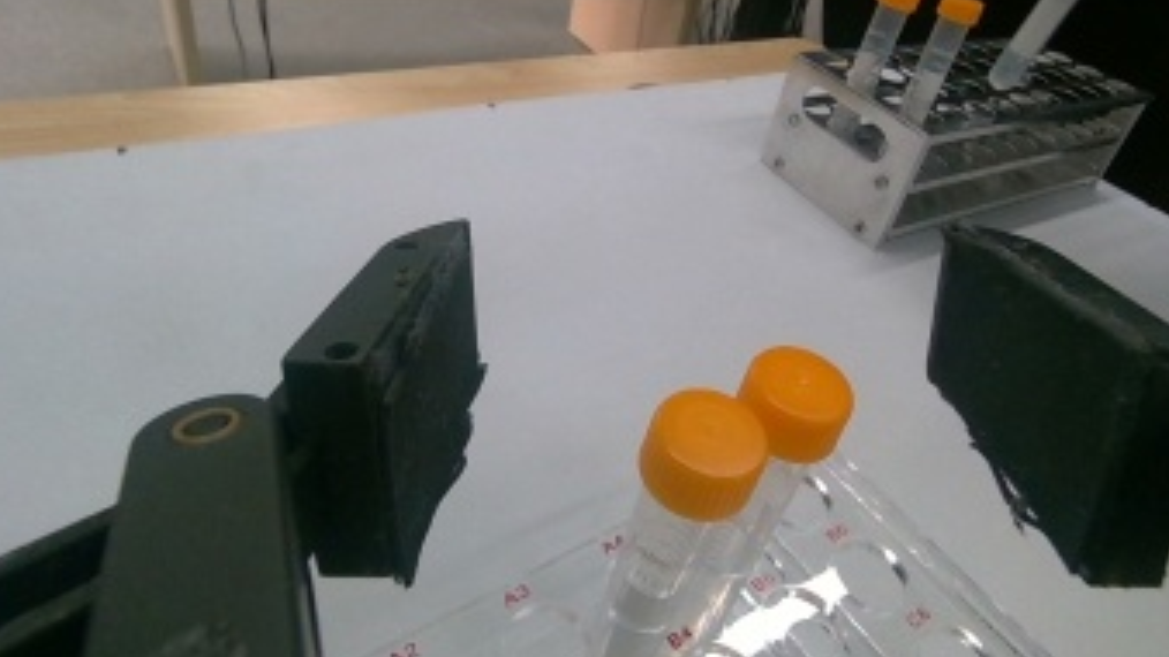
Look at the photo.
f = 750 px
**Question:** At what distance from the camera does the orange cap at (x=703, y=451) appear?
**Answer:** Around 12.5 centimeters

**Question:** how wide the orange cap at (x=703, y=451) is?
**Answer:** Around 1.9 centimeters

